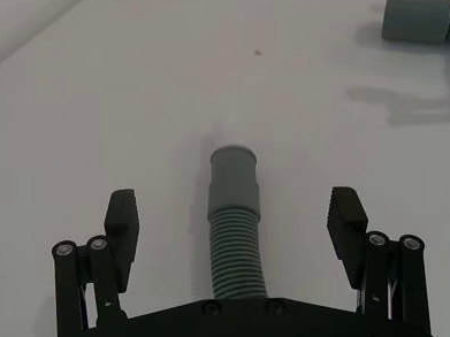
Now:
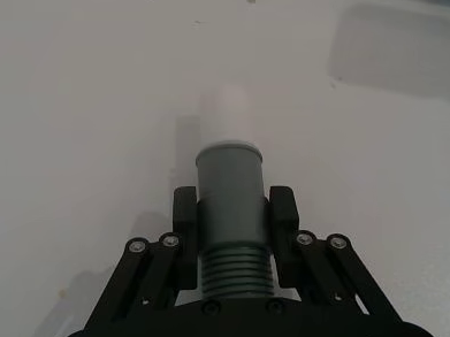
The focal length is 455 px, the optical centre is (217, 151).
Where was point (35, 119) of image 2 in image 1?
[108, 143]
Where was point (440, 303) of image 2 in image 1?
hidden
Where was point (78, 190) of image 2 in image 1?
[136, 187]
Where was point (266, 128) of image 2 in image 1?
[263, 142]
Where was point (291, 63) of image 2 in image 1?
[283, 98]
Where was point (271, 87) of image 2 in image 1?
[268, 115]
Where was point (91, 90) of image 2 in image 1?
[144, 123]
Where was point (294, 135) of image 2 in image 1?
[283, 145]
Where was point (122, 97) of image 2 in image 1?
[165, 126]
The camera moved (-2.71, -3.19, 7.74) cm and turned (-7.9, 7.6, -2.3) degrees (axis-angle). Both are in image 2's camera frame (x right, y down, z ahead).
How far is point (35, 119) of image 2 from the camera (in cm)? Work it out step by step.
Match in image 1: (108, 143)
Lens distortion: small
Corrected for the turn = (108, 143) rotated by (7.9, -7.6, 2.3) degrees = (41, 72)
Shift in y = 72 - 119 = -47 px
Pixels from centre = 72 - 151 = -79 px
Depth = (focal length · move down - pixels from centre · move ahead) / shift = (455 · (-3.19) - (-79) · 7.74) / (-47) = (-1451.45 - (-611.46)) / (-47) = -839.99 / (-47) = 17.9 cm
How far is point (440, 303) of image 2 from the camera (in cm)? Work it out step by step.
Match in image 1: hidden, so can't triangulate
Depth ≈ 15.4 cm
